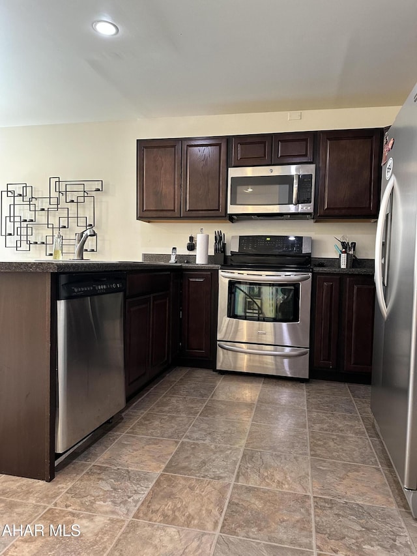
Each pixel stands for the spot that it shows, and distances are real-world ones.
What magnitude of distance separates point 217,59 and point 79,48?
98cm

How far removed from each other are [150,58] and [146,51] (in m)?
0.10

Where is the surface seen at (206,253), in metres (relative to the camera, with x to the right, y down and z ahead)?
(-0.02, -0.24, 3.44)

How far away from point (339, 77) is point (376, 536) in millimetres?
2959

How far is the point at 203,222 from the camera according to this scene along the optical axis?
369cm

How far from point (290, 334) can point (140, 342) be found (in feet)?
4.13

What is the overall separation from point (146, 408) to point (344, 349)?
5.33 feet

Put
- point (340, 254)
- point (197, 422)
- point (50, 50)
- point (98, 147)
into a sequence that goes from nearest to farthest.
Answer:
1. point (197, 422)
2. point (50, 50)
3. point (340, 254)
4. point (98, 147)

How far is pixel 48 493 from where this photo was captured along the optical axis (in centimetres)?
141

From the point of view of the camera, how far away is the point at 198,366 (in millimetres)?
3273

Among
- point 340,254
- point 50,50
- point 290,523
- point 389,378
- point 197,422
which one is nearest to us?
point 290,523

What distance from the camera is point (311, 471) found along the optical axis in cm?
162

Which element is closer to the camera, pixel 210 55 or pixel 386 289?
pixel 386 289

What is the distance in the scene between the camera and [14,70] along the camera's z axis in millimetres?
2857

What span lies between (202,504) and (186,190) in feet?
8.71

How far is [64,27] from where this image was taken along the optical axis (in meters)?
2.29

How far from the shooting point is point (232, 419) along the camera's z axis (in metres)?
2.16

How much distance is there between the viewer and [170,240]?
379 centimetres

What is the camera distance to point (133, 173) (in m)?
3.85

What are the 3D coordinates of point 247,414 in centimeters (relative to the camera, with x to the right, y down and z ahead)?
(24, 84, 224)

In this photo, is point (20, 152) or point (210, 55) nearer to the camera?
point (210, 55)

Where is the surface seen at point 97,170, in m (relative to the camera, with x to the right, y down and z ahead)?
(-1.21, -1.17, 3.92)

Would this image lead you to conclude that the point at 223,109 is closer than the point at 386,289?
No
